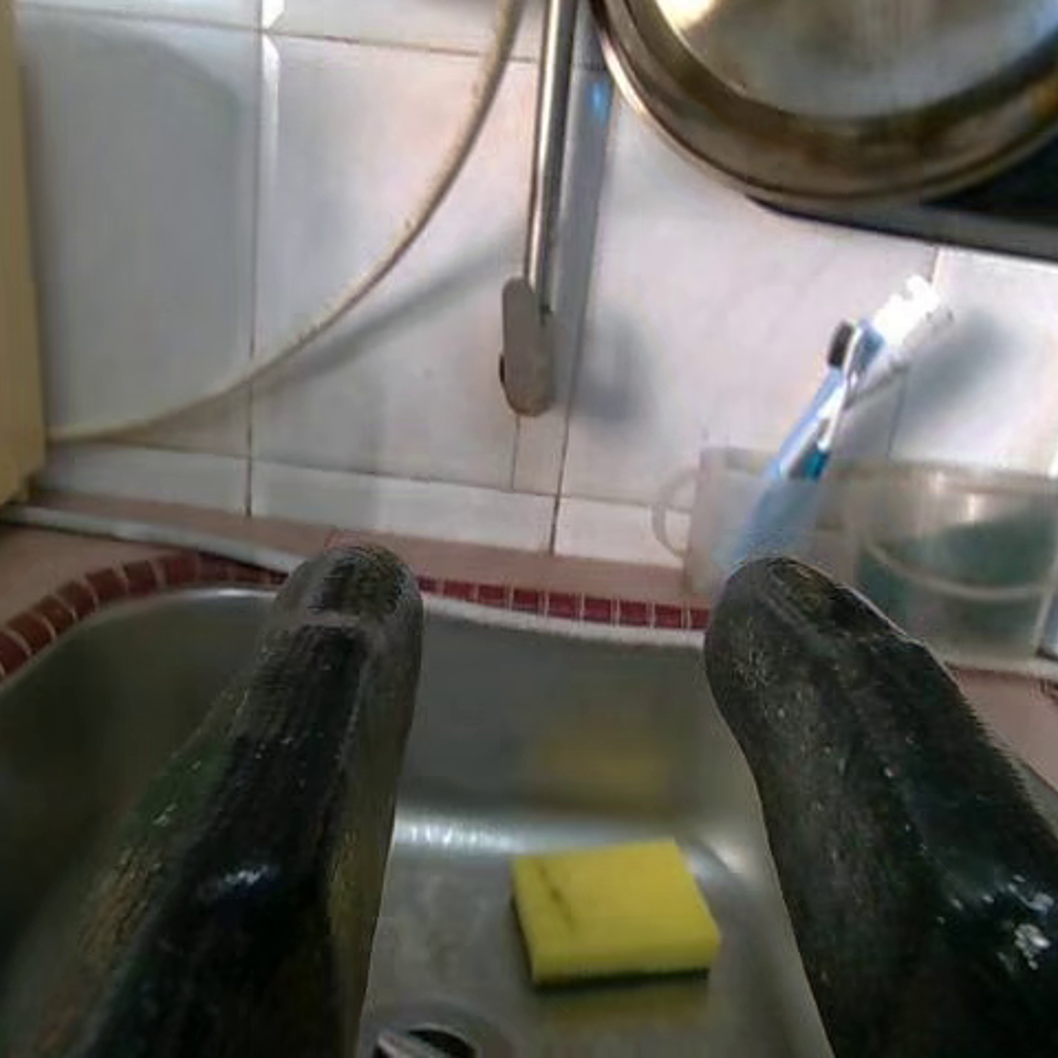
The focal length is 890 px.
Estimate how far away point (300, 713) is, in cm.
6.6
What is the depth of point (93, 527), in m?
0.487
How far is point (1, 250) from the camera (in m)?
0.454
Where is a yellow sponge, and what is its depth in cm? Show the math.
Position in the image: (605, 913)
Opposite edges: (522, 923), (703, 903)
Size in pixels = sqrt((703 - 522)^2 + (923 - 903)^2) = 182 px
Physical size ≈ 9.5 cm
Distance = focal length * physical size / size in pixels = 890 * 9.5 / 182 = 46.5 cm
